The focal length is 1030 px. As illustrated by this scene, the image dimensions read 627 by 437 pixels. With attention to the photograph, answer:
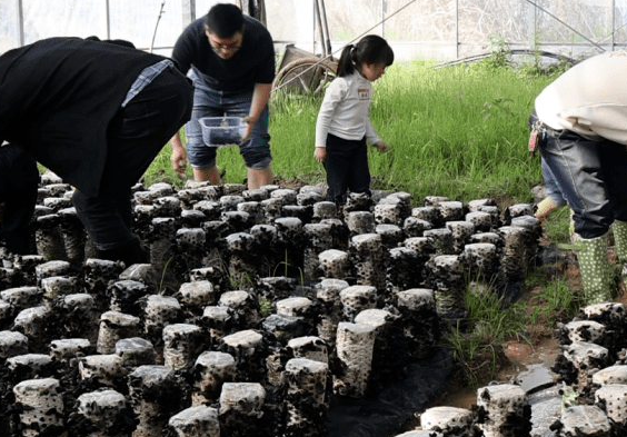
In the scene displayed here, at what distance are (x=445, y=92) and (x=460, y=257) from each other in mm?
4353

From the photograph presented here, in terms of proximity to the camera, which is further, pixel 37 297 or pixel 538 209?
pixel 538 209

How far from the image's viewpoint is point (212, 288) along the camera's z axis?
317 cm

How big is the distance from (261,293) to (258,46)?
157 centimetres

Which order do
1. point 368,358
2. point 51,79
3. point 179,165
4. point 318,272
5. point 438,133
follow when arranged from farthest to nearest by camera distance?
point 438,133
point 179,165
point 318,272
point 51,79
point 368,358

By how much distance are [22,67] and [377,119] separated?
4.11 metres

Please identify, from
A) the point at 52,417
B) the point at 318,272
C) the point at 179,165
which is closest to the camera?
the point at 52,417

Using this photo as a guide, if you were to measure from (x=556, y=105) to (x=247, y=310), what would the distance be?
1.32 metres

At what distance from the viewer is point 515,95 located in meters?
7.99

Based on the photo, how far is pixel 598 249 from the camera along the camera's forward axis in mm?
3590

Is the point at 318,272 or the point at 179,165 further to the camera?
the point at 179,165

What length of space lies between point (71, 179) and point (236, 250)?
2.24 feet

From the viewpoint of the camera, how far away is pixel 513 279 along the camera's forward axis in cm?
407

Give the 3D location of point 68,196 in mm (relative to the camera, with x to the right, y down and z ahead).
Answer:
(-1101, -100, 4569)

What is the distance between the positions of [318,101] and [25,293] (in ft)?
18.3

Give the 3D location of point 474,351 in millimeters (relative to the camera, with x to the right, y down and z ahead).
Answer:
(512, 425, 3330)

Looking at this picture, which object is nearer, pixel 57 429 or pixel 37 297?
pixel 57 429

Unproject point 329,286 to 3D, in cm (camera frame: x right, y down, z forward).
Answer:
(5, 21, 325)

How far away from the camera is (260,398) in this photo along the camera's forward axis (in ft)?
7.67

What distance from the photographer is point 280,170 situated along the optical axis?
6.16 m

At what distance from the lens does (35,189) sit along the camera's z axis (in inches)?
158

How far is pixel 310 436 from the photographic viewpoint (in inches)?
100

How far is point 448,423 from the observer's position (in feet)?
7.17
